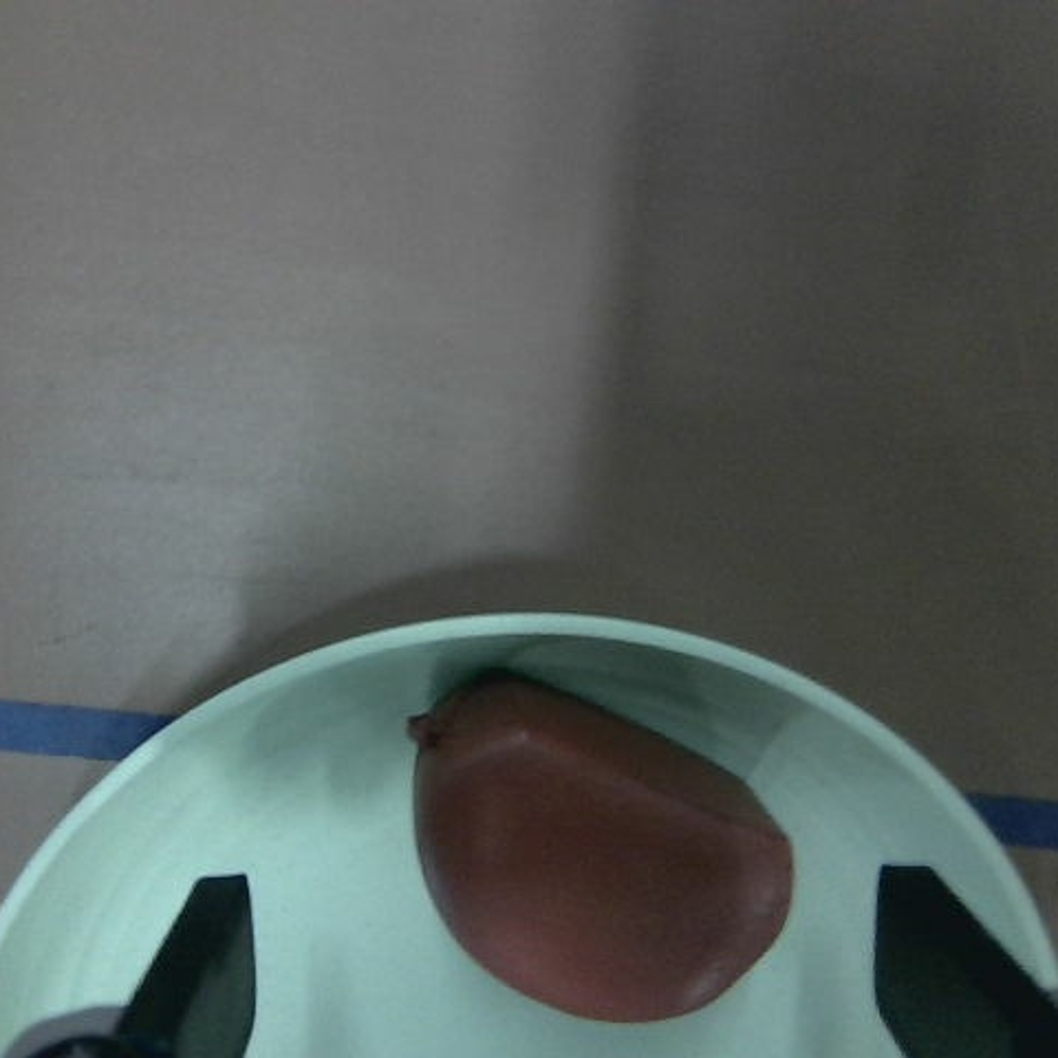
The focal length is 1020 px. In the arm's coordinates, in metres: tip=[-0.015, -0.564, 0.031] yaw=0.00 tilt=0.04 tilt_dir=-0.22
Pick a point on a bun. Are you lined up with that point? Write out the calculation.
Bun: pixel (602, 880)
Where the gripper would land: (556, 899)
Gap right in the image ≈ 0.006 m
Gap up in the image ≈ 0.006 m
Image right, in the arm's axes = (cos(yaw), sin(yaw)) = (cos(0.00), sin(0.00)) = (1.000, 0.000)
Image up, in the arm's axes = (-sin(yaw), cos(yaw)) = (0.000, 1.000)
Move = gap right · image right + gap up · image up = 0.006 · (1.000, 0.000) + 0.006 · (0.000, 1.000) = (0.006, 0.006) m
Target = tip + move = (-0.015, -0.564) + (0.006, 0.006) = (-0.009, -0.558) m
Distance to move = √(0.006² + 0.006²) = 0.008 m
Lined up (within 0.02 m)? 0.008 < 0.02, so yes
